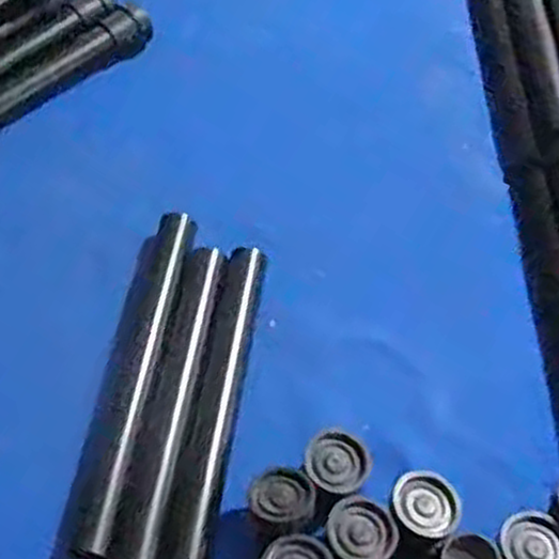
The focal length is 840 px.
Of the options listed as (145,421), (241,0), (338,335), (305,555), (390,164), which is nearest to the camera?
(305,555)

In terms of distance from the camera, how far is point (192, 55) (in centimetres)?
63.9

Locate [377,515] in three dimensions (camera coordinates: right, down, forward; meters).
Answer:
(0.050, 0.122, 0.442)

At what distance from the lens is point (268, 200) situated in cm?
58.3

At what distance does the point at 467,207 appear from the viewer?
0.587 meters

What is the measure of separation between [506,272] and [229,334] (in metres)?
0.191

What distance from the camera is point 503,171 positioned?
599mm

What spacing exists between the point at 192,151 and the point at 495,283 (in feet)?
0.747

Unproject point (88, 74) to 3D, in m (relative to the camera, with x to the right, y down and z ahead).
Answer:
(-0.146, -0.157, 0.626)

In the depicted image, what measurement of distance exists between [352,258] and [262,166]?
0.307ft

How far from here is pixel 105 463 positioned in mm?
460

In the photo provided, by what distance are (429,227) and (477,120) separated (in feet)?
0.324

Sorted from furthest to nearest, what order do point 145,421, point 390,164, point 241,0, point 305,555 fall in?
point 241,0
point 390,164
point 145,421
point 305,555

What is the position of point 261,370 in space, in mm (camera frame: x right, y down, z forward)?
(-11, 54, 506)

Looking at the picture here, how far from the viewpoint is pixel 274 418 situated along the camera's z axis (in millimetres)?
492

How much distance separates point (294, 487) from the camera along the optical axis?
44.5 cm

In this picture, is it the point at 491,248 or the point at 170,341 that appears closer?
the point at 170,341

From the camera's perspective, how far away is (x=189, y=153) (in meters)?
0.598

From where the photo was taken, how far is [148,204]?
57.6 centimetres

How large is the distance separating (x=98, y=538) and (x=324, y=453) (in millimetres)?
127

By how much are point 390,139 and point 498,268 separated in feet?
0.397

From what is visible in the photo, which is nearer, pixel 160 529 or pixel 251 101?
pixel 160 529

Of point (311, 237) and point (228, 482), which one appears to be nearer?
point (228, 482)
